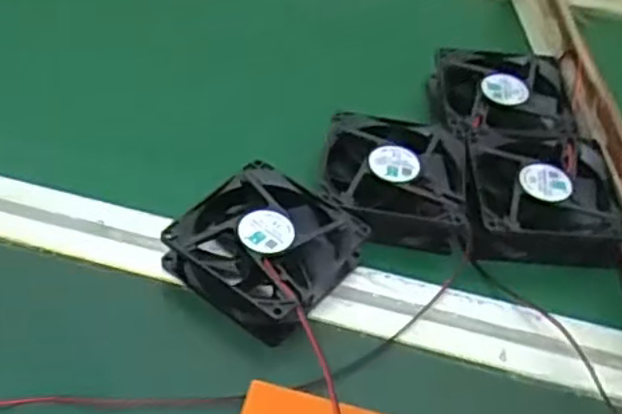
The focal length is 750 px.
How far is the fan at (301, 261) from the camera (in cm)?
39.2
